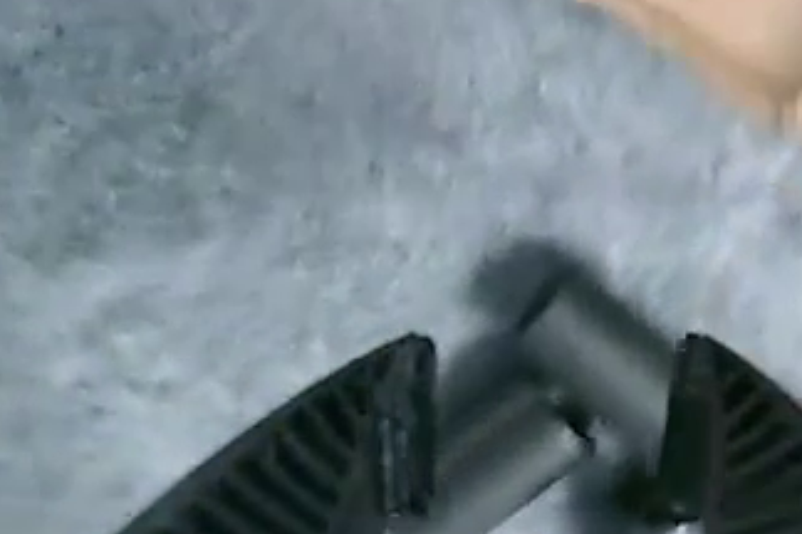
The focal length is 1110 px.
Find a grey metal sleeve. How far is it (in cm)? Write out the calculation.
Location: (513, 446)
Edges: (449, 432), (511, 513)
Apparent size = sqrt((511 - 449)**2 + (513 - 432)**2) = 102 px
Physical size ~ 1.6 cm
Distance from the camera = focal length * physical size / apparent size = 1110 * 1.6 / 102 = 17.4 cm
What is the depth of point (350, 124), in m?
0.182
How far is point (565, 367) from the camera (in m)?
0.169
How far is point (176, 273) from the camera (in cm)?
18.7
